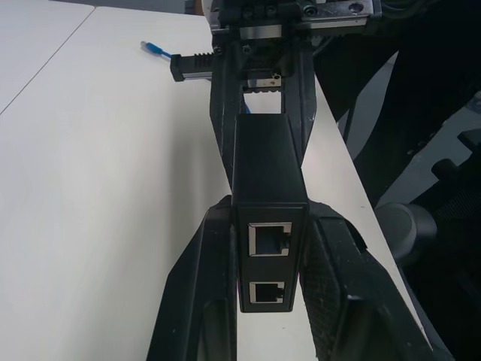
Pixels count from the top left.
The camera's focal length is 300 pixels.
Input: What's the physical length of the small black box? [millimeters] Return JSON.
Output: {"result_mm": 69}
Input: Determine the physical width of the small black box. [millimeters] Return JSON.
Output: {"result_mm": 19}
Input: What's the distance from my viewpoint to the small black box? [millimeters] Return JSON.
Output: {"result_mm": 85}
